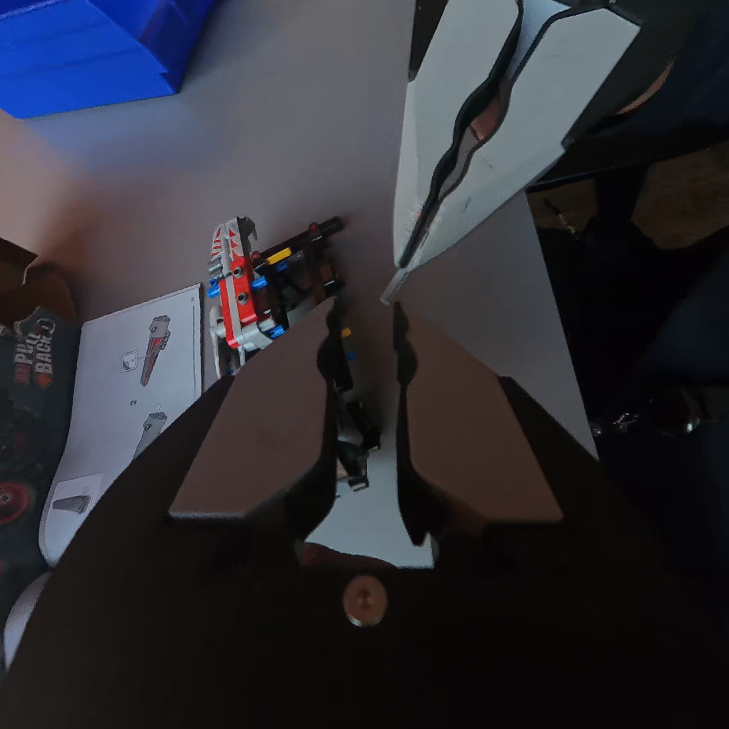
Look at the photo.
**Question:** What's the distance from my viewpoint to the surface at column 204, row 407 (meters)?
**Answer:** Approximately 0.087 m.

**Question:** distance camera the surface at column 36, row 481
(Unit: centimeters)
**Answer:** 28.4 cm or so.

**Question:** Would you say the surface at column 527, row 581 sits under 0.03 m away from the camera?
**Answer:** no

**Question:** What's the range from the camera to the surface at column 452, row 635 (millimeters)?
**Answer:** 49 mm, roughly.

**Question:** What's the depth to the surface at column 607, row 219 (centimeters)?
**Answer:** 39.1 cm from the camera.

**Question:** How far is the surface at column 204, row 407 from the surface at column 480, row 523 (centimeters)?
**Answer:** Estimated: 6.2 cm.

